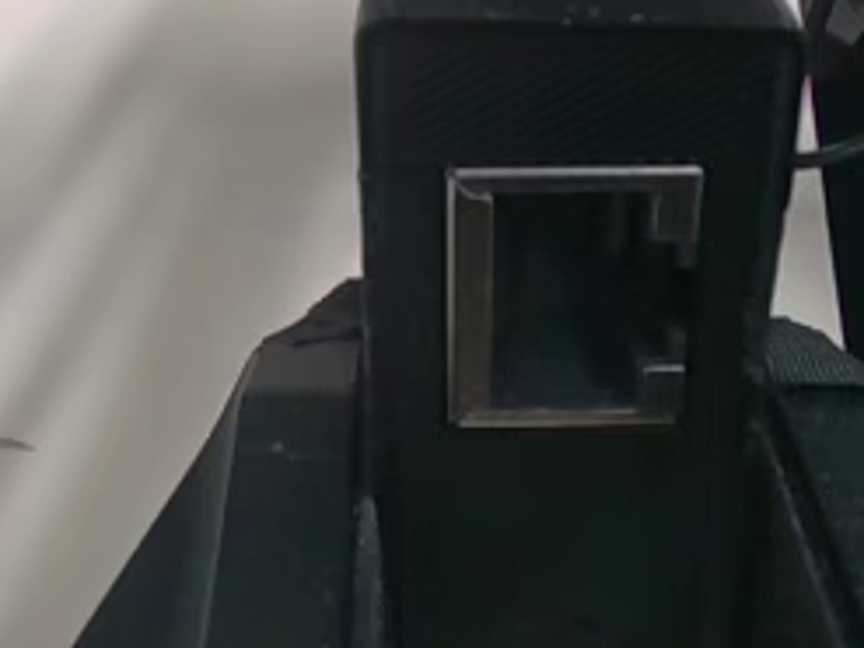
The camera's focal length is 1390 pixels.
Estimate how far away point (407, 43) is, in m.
0.066
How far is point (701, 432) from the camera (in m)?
0.071
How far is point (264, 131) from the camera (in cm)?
30.9
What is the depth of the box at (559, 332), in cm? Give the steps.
Real span ≈ 2.0 cm
Opposite edges: (369, 332), (760, 332)
Span in pixels = 760 − 369 = 391 px
Distance from the camera = focal length × real span ÷ span in pixels = 1390 × 2.0 ÷ 391 = 7.1 cm
